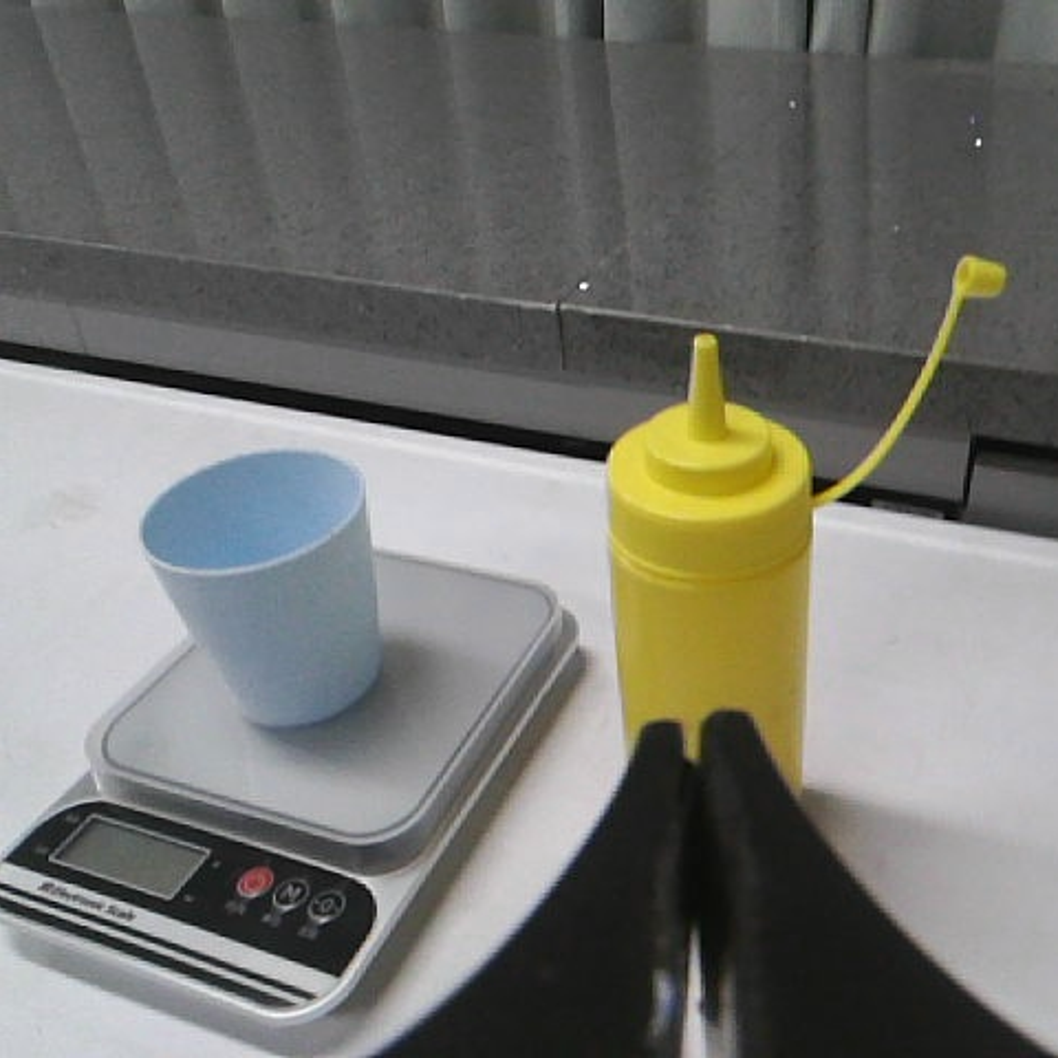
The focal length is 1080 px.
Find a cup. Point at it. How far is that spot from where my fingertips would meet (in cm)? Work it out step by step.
Where the fingertips would meet: at (722, 801), depth ≈ 11.7 cm
Cup: at (243, 571), depth ≈ 35.4 cm
Forward = object depth - fingertip depth = 35.4 - 11.7 = 23.7 cm
Right of the fingertips ≈ -14.9 cm
Down from the fingertips ≈ -1.0 cm
Distance = sqrt(forward^2 + right^2 + down^2) = sqrt(23.7^2 + (-14.9)^2 + (-1.0)^2) = 28.0 cm
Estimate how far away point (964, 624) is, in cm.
51.0
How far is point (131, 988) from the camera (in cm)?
36.5
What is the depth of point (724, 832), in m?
0.090
